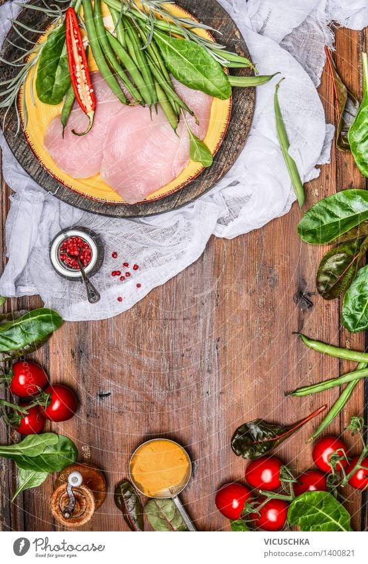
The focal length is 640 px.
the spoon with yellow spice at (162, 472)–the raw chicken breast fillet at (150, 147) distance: 33 cm.
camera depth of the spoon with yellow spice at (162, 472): 66 cm.
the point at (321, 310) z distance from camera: 67 cm.
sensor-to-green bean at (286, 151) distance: 64 cm.
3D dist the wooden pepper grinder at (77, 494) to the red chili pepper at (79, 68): 42 cm.
